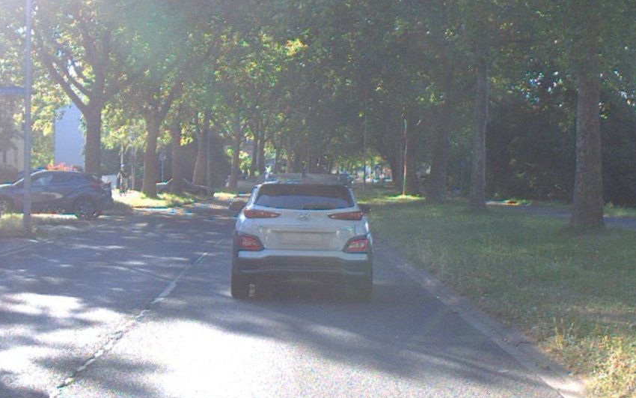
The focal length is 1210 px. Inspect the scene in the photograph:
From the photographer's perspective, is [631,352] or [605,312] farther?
[605,312]

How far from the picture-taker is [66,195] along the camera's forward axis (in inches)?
1535

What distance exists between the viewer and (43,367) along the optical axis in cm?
967

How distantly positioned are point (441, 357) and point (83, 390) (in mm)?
3344

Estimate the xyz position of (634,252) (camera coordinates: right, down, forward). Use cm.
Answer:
(528, 85, 2036)

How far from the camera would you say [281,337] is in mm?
11701

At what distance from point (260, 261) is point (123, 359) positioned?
14.8 ft

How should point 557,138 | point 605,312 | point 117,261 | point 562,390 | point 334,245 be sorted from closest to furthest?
point 562,390, point 605,312, point 334,245, point 117,261, point 557,138

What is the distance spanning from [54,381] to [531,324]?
17.3 ft

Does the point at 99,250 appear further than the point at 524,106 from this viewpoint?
No

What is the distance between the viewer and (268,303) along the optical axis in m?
14.9

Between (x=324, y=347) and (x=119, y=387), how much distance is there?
2641 mm

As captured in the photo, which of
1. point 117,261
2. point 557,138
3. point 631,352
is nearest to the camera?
point 631,352

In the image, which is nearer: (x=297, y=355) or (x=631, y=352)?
(x=631, y=352)

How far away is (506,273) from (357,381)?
8.57 m

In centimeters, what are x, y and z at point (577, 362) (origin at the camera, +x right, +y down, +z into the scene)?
(211, 126, 991)

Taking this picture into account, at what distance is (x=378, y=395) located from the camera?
878 cm

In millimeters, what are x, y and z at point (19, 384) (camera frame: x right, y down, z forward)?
(-2221, 1314, 8982)

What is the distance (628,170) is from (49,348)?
5625 cm

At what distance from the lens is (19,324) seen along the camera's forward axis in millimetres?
12601

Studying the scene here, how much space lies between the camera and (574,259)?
19.9m

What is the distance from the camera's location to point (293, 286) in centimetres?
1539

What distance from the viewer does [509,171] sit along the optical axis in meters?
74.7
